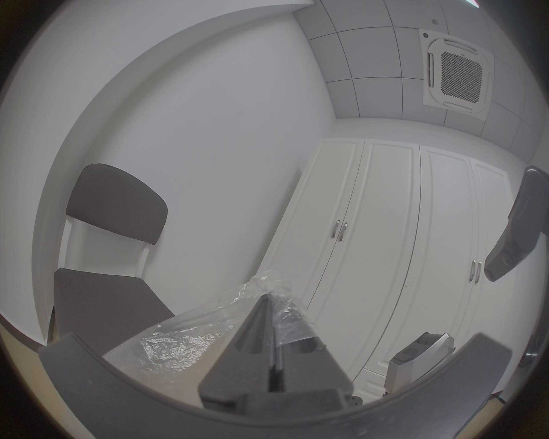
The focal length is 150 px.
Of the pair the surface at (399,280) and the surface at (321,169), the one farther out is the surface at (321,169).
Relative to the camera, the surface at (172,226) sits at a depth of 66 cm.
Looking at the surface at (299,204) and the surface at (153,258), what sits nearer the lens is the surface at (153,258).
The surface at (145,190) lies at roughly 43 cm from the camera.
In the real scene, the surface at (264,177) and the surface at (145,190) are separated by 78 cm, point to point.
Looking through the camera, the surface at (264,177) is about 107 cm away.
